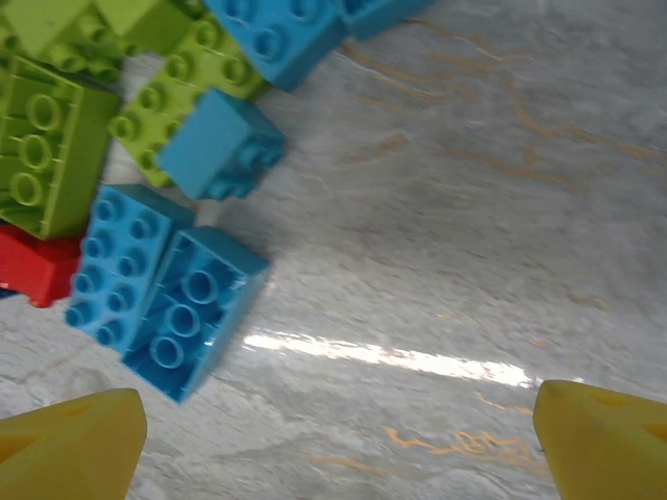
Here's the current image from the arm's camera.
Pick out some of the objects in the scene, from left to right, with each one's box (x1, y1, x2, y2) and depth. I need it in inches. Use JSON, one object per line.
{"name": "green toy brick", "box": [0, 56, 119, 240], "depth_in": 6.2}
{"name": "red toy brick", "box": [0, 225, 83, 307], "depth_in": 6.1}
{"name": "green toy brick", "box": [4, 0, 141, 81], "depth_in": 5.5}
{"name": "blue toy brick", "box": [65, 184, 195, 353], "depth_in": 5.9}
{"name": "green toy brick", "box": [95, 0, 192, 55], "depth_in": 5.4}
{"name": "green toy brick", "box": [109, 14, 269, 188], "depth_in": 5.8}
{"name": "blue toy brick", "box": [122, 226, 268, 404], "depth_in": 6.1}
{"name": "blue toy brick", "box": [157, 90, 286, 200], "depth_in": 5.1}
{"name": "blue toy brick", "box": [205, 0, 347, 91], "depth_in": 5.1}

